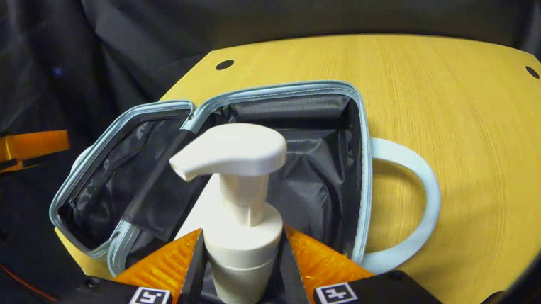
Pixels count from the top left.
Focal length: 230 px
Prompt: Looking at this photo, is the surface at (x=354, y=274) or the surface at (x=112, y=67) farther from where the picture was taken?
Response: The surface at (x=112, y=67).

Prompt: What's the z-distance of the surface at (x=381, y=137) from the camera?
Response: 31.7 centimetres.

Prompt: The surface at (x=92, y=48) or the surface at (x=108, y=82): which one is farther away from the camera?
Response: The surface at (x=108, y=82).

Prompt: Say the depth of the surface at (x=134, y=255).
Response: 21.8 centimetres.

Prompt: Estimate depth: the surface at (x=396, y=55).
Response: 44.2 centimetres.

